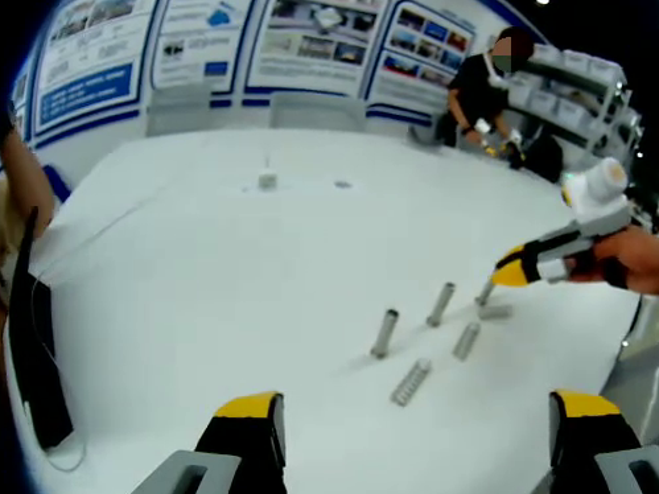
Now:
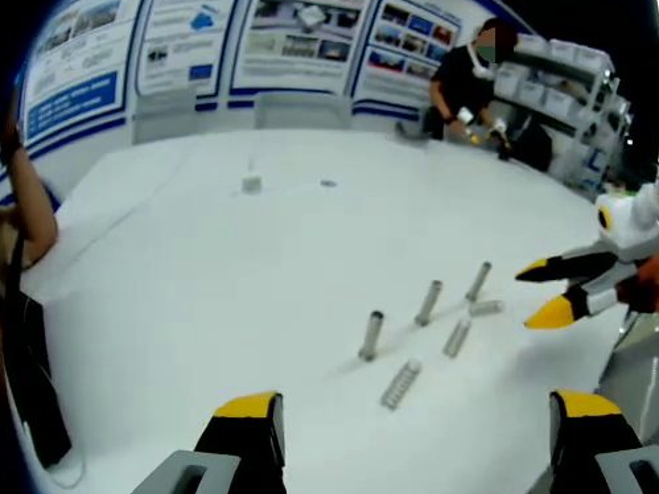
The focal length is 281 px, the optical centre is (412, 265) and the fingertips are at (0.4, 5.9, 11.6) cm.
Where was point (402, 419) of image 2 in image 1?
[411, 418]
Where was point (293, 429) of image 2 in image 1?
[301, 424]
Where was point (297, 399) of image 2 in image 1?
[304, 396]
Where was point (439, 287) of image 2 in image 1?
[452, 289]
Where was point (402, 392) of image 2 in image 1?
[412, 390]
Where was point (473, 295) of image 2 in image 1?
[483, 299]
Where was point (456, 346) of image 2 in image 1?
[465, 348]
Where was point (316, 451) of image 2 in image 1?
[323, 447]
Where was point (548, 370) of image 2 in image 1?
[554, 375]
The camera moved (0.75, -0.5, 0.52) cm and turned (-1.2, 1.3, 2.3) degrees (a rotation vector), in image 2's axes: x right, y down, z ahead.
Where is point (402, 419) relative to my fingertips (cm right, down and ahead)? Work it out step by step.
In image 1: (411, 418)
Lens distortion: too large to triangulate
Depth ≈ 21.6 cm
Right of the camera ≈ -0.9 cm
Down from the camera ≈ 13.2 cm
Offset = (right, down, depth) - fingertips = (-0.9, 13.2, 21.6) - (0.4, 5.9, 11.6) = (-1.3, 7.3, 10.0) cm
Between the fingers? no
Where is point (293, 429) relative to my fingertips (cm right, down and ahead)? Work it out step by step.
In image 1: (301, 424)
Lens distortion: too large to triangulate
Depth ≈ 18.0 cm
Right of the camera ≈ -9.4 cm
Down from the camera ≈ 13.0 cm
Offset = (right, down, depth) - fingertips = (-9.4, 13.0, 18.0) - (0.4, 5.9, 11.6) = (-9.8, 7.1, 6.4) cm
Between the fingers? no
